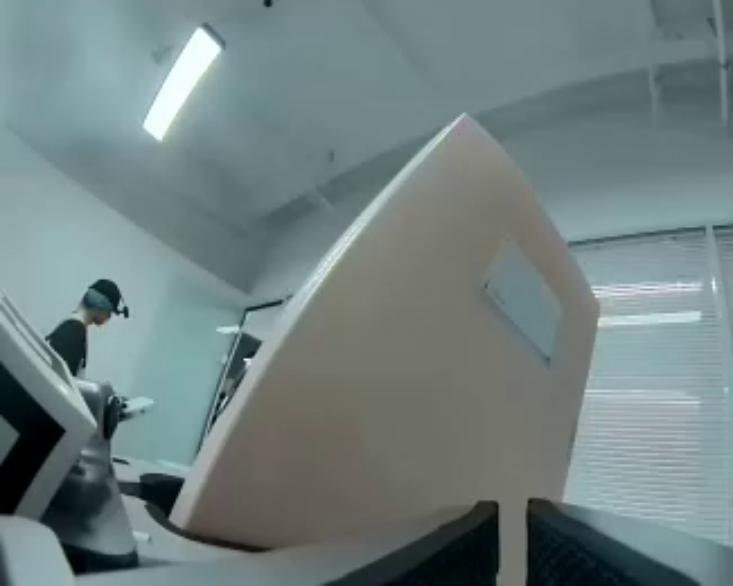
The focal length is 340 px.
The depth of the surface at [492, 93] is 201 cm.
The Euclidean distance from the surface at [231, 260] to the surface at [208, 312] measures 63 cm.
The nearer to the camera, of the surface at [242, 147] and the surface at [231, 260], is the surface at [242, 147].
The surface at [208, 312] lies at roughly 374 cm from the camera.
